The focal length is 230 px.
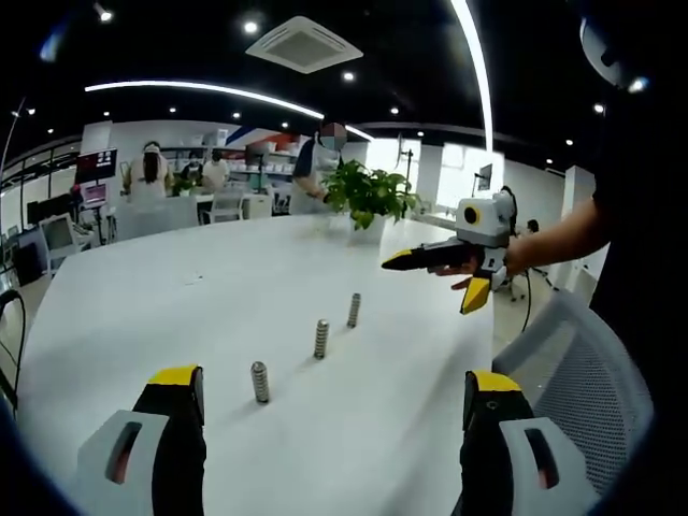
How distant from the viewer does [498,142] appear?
3467mm

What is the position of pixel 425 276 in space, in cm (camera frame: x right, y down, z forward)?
(24.1, 2.7, 61.5)

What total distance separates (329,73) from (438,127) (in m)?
2.56

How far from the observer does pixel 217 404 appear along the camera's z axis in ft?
0.61

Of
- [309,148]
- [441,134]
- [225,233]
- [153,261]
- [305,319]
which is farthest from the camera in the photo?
[441,134]

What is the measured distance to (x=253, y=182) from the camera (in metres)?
3.63

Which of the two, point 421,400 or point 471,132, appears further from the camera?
point 471,132

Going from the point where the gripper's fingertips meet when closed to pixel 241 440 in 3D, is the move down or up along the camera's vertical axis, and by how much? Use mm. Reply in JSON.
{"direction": "down", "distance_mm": 105}

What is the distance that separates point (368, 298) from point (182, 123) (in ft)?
16.69

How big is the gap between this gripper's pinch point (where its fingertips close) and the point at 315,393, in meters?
0.14

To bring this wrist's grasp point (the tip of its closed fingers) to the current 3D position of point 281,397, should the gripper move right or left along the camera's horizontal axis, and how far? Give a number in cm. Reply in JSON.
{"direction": "left", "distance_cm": 6.8}

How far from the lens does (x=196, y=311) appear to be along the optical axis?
0.34 m

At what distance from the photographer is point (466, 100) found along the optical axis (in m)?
2.67

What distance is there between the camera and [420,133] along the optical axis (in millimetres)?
4487

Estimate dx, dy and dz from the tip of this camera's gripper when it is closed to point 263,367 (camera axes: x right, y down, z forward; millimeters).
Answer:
(-75, 35, 74)

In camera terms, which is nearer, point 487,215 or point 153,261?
point 487,215

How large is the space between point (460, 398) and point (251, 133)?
18.002ft

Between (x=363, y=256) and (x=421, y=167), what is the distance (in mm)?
4814

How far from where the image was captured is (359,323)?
1.239 ft

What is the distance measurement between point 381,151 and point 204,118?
13.297 ft

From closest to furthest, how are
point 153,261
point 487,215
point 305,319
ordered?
1. point 487,215
2. point 305,319
3. point 153,261

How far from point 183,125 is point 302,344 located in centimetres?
510.3

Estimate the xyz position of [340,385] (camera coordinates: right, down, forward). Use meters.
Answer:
(0.000, 0.140, 0.244)

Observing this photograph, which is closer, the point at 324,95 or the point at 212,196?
the point at 212,196

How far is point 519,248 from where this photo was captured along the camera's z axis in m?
0.26

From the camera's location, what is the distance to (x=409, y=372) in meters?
0.27

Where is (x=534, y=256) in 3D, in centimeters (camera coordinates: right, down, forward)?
(29.5, -1.6, 25.1)
